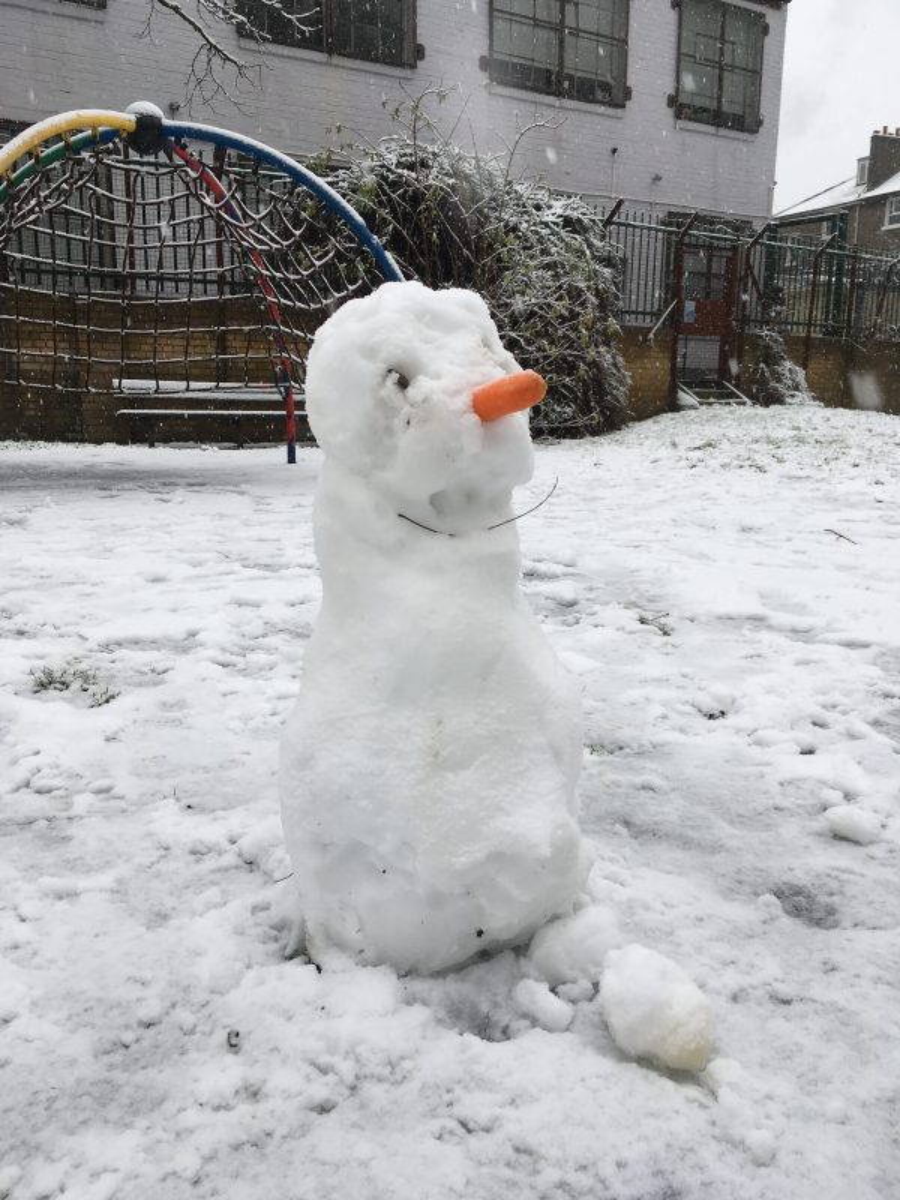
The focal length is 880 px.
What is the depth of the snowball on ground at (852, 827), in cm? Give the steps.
Endpoints: (823, 815), (882, 831)
Physical span ≈ 12.6 cm
Apparent span = √((882 - 823)² + (831 - 815)²) = 61 px
Distance = focal length · physical span / apparent span = 880 · 12.6 / 61 = 181.8 cm
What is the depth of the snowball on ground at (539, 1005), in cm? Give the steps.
Endpoints: (516, 984), (568, 1028)
Physical span ≈ 10.0 cm
Apparent span = √((568 - 516)² + (1028 - 984)²) = 68 px
Distance = focal length · physical span / apparent span = 880 · 10.0 / 68 = 129.4 cm
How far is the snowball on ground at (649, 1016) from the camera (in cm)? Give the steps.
Endpoints: (656, 951), (656, 1066)
Physical span ≈ 16.0 cm
Apparent span = 1066 - 951 = 115 px
Distance = focal length · physical span / apparent span = 880 · 16.0 / 115 = 122.4 cm
